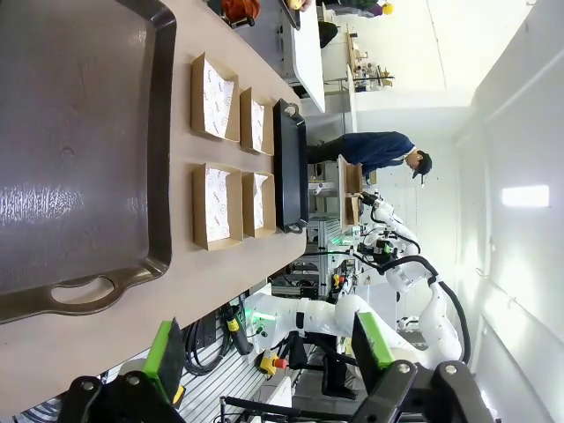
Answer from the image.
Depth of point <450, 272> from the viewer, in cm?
about 448.6 cm
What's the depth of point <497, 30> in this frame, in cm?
about 317.5 cm
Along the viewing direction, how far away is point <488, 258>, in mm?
about 3199 mm
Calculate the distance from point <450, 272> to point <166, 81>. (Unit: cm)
about 508.2 cm
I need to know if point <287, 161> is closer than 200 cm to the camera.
yes
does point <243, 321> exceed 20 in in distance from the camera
yes
